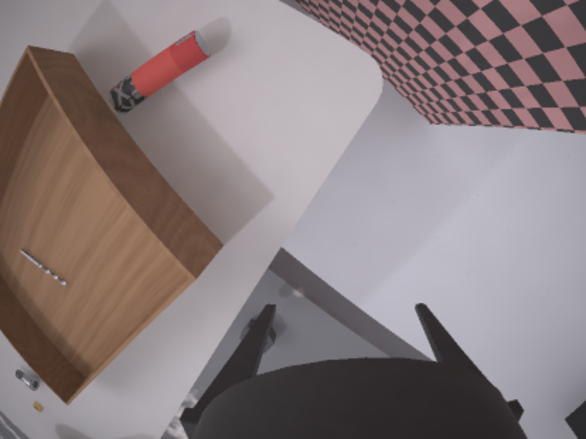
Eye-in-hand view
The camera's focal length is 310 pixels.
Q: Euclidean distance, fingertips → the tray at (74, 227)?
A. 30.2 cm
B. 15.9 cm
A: B
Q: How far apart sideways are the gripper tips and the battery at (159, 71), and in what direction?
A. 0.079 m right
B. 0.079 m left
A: B
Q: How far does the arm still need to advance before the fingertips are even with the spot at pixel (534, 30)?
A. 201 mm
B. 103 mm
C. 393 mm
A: B
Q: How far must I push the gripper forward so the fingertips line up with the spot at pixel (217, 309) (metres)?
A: 0.005 m
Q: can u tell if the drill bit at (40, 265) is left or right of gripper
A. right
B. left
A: B
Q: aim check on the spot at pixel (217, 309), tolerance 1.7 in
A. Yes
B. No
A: B
